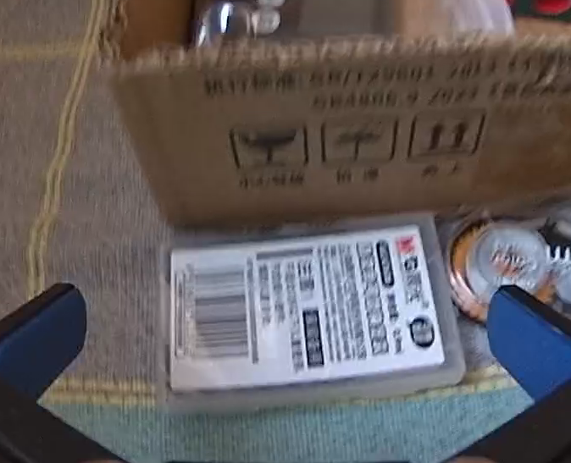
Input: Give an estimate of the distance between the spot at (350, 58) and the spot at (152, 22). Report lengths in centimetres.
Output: 7.1 centimetres
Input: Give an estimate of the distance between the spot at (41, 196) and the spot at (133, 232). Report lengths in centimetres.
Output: 4.0 centimetres
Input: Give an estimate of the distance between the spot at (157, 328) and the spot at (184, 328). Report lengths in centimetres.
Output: 1.6 centimetres
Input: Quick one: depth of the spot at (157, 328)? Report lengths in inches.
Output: 7.6 inches
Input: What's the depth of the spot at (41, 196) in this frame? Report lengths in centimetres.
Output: 21.9 centimetres
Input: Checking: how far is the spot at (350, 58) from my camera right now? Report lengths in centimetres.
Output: 14.1 centimetres
